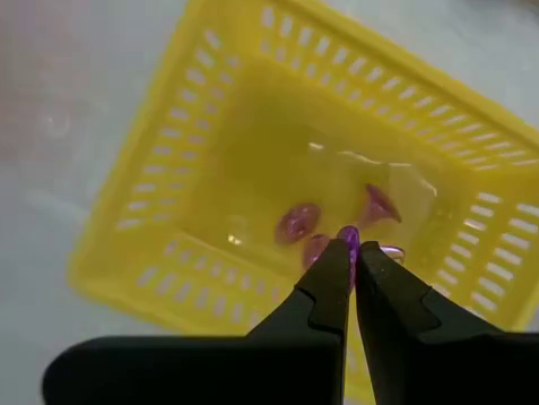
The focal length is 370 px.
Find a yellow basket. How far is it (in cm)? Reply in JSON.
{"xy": [296, 111], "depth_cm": 16.9}
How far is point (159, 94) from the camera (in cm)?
11.1
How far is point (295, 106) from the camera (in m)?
0.169
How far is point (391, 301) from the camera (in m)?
0.071
